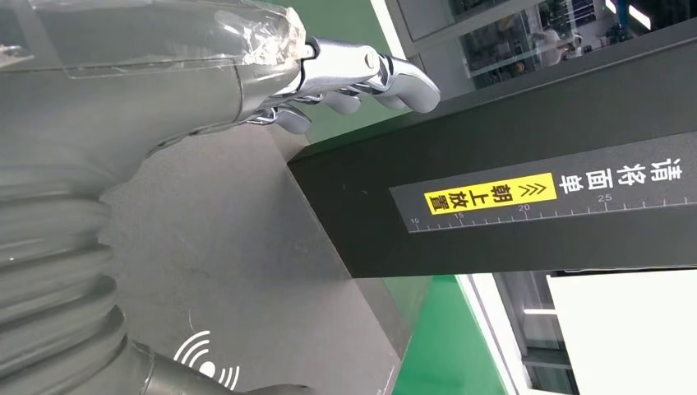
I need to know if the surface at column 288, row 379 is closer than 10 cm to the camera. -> No
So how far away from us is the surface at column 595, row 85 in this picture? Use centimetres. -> 18.5 cm
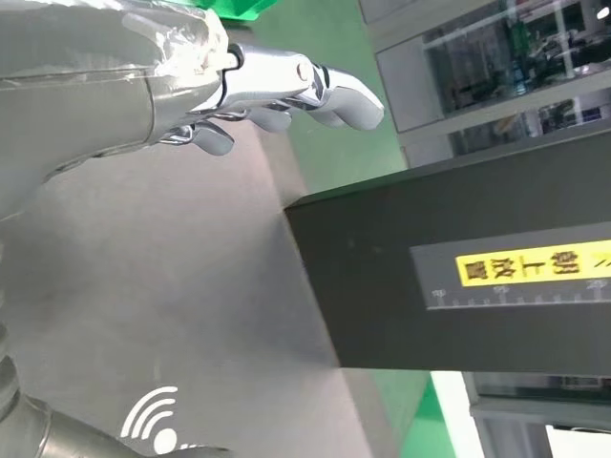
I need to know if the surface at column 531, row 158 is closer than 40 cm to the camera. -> Yes
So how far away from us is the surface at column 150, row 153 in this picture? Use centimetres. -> 21.7 cm
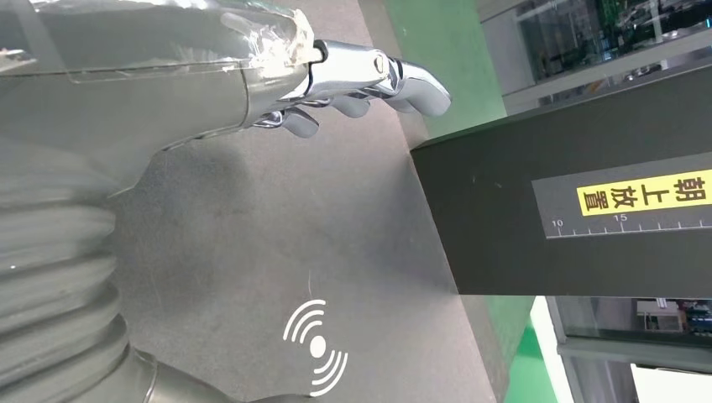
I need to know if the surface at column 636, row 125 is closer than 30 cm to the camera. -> Yes
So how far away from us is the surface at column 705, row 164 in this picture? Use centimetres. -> 19.6 cm
